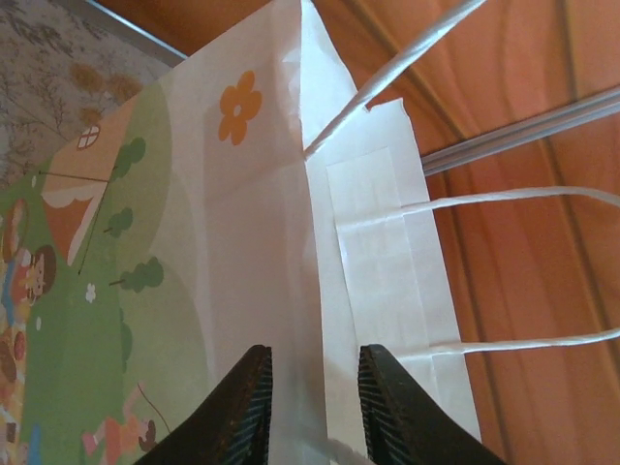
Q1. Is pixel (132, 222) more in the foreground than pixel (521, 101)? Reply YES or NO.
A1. YES

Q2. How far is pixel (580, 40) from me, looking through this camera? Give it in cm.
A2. 54.4 centimeters

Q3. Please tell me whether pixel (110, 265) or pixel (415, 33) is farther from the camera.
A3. pixel (415, 33)

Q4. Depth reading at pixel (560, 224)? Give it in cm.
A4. 70.5 centimeters

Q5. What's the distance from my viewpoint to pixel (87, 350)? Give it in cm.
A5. 16.6 centimeters

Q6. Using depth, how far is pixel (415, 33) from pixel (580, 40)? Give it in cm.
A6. 25.6 centimeters

